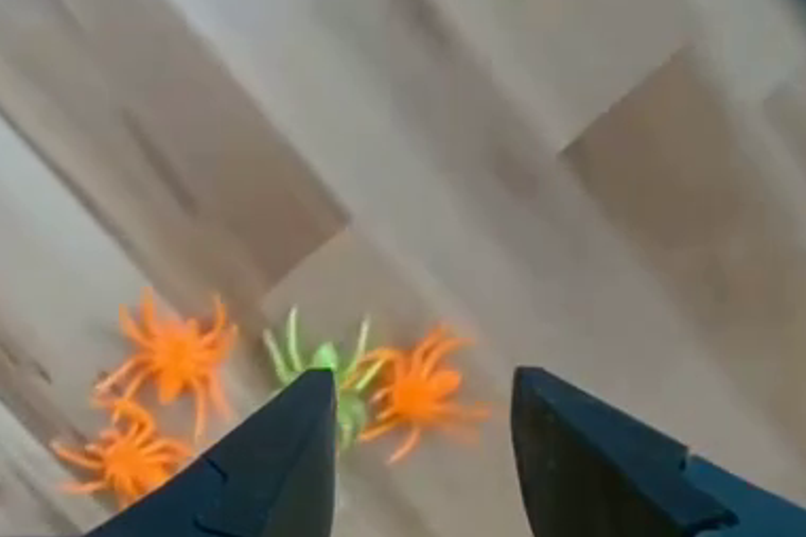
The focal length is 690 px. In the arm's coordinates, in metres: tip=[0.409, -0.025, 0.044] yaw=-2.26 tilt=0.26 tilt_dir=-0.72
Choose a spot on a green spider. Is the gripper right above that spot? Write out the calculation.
Green spider: at (353, 380)
Where the gripper would land: (411, 336)
Error right in the picture ≈ -0.014 m
Error up in the picture ≈ -0.010 m
Picture right, in the arm's axes = (cos(yaw), sin(yaw)) = (cos(-2.26), sin(-2.26)) = (-0.636, -0.772)
Picture up, in the arm's axes = (-sin(yaw), cos(yaw)) = (0.772, -0.636)
Move = error right · picture right + error up · picture up = -0.014 · (-0.636, -0.772) + (-0.010) · (0.772, -0.636) = (0.001, 0.017) m
Goal = tip + move = (0.409, -0.025) + (0.001, 0.017) = (0.410, -0.008) m
Length of the move = √(0.001² + 0.017²) = 0.017 m
Lined up (within 0.02 m)? 0.017 < 0.02, so yes
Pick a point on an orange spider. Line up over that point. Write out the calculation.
Orange spider: at (410, 402)
Where the gripper would land: (411, 336)
Error right in the picture ≈ 0.000 m
Error up in the picture ≈ -0.016 m
Picture right, in the arm's axes = (cos(yaw), sin(yaw)) = (cos(-2.26), sin(-2.26)) = (-0.636, -0.772)
Picture up, in the arm's axes = (-sin(yaw), cos(yaw)) = (0.772, -0.636)
Move = error right · picture right + error up · picture up = 0.000 · (-0.636, -0.772) + (-0.016) · (0.772, -0.636) = (-0.012, 0.010) m
Goal = tip + move = (0.409, -0.025) + (-0.012, 0.010) = (0.397, -0.015) m
Length of the move = √((-0.012)² + 0.010²) = 0.016 m
Lined up already (within 0.02 m)? 0.016 < 0.02, so yes
